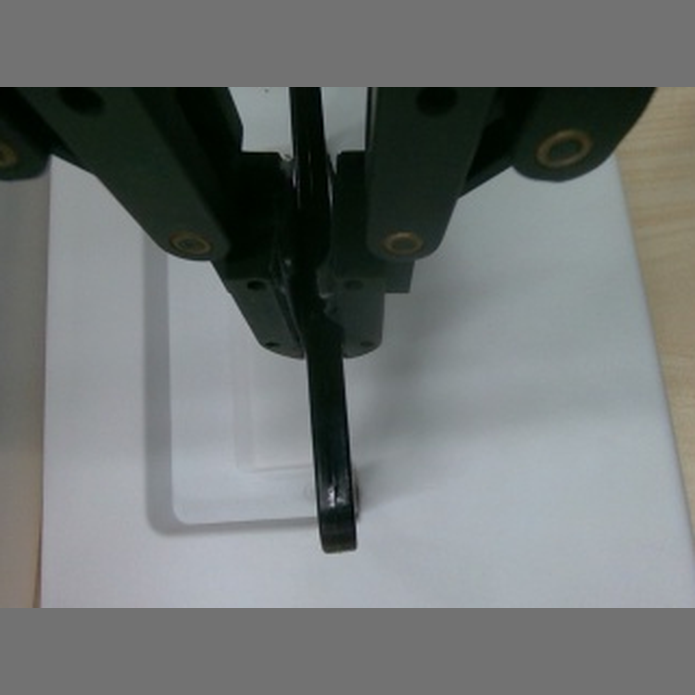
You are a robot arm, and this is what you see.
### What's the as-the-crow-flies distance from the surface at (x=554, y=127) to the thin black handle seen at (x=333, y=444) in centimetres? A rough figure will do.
about 6cm

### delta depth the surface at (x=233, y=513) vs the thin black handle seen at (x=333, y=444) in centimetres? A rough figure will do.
about 6cm

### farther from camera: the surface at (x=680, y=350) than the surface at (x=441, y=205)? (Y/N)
Y

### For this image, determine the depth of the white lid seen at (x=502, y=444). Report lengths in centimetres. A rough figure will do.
about 14cm

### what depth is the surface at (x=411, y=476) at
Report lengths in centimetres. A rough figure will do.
about 14cm

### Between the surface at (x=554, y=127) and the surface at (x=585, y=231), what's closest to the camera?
the surface at (x=554, y=127)

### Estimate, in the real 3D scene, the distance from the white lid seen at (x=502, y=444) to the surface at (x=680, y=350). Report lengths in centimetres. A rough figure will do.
about 6cm

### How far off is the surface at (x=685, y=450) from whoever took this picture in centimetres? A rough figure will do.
about 14cm

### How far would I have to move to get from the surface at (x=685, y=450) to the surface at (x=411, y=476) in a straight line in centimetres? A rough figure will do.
about 8cm

